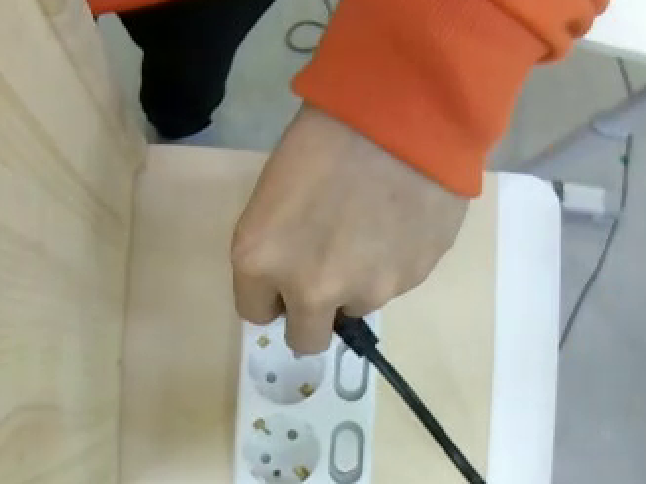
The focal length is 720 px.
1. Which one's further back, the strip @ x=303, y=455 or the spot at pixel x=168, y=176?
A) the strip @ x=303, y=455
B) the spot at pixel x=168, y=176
B
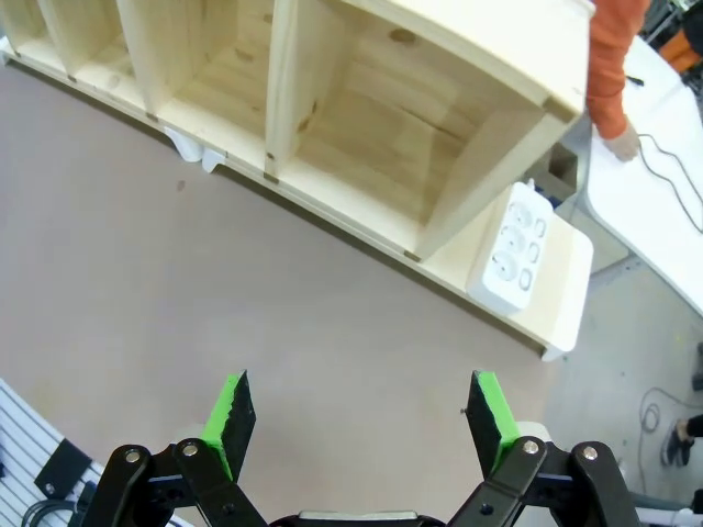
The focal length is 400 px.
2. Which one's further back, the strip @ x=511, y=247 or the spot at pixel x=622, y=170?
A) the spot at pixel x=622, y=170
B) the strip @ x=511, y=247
A
